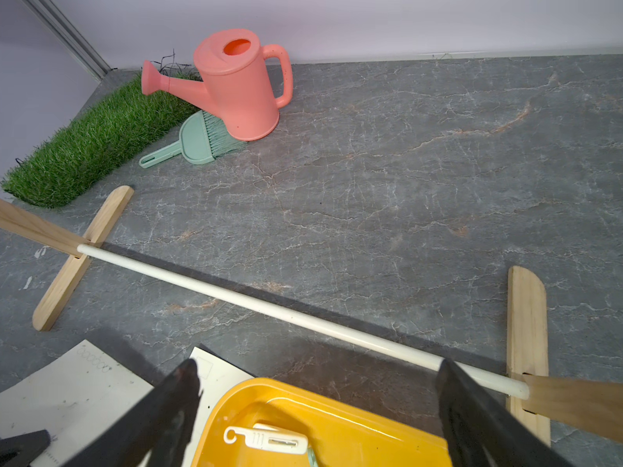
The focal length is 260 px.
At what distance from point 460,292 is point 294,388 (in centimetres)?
20.1

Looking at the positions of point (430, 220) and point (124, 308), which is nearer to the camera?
point (430, 220)

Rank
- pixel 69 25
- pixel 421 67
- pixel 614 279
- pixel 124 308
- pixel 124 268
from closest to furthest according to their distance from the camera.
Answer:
1. pixel 614 279
2. pixel 124 308
3. pixel 124 268
4. pixel 421 67
5. pixel 69 25

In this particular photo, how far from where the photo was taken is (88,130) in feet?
1.540

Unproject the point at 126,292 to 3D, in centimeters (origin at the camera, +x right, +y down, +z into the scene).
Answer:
(-26.3, 7.7, 37.9)

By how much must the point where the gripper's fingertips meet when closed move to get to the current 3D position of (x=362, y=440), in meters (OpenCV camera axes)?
(0.047, 0.136, 0.158)

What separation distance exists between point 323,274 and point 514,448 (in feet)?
0.886

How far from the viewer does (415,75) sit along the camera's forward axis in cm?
43.6

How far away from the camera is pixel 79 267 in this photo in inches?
15.75

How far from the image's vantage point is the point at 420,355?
0.256 meters

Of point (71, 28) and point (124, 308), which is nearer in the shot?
point (124, 308)

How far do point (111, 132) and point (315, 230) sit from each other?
401mm

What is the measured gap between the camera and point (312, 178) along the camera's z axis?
39.2 cm

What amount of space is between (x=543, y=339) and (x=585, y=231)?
13.5 cm

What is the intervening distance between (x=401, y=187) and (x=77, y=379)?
452 millimetres

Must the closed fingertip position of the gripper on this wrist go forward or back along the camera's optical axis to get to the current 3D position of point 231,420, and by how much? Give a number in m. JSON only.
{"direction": "forward", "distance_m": 0.158}

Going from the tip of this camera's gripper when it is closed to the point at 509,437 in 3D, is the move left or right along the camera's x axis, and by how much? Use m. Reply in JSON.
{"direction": "right", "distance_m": 0.047}

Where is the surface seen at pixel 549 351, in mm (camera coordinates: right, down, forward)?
(233, 107, 255)

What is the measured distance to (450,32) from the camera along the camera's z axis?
42.0cm

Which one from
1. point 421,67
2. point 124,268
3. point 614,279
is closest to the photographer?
point 614,279

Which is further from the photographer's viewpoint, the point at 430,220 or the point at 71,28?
the point at 71,28

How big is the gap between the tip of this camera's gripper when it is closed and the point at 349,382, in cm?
21.0

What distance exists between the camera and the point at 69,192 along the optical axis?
0.463 metres

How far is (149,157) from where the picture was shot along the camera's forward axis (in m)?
0.475

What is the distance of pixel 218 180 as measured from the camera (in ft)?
1.406

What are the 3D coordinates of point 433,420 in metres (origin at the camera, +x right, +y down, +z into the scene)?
(0.117, 0.166, 0.252)

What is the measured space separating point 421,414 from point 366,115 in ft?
1.248
